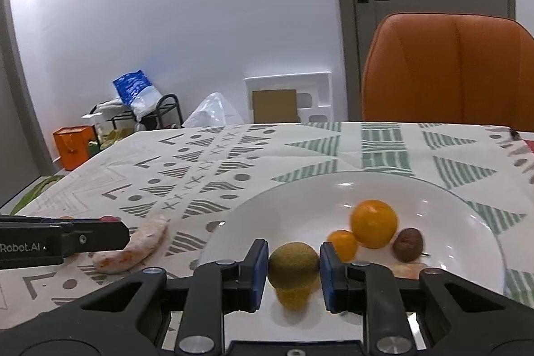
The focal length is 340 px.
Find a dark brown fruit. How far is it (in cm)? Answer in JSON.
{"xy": [408, 247], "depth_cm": 23.1}
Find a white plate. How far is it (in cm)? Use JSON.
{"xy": [303, 210], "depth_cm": 28.7}
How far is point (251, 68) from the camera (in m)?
1.747
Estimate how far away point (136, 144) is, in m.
0.553
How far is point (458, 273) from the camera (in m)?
0.204
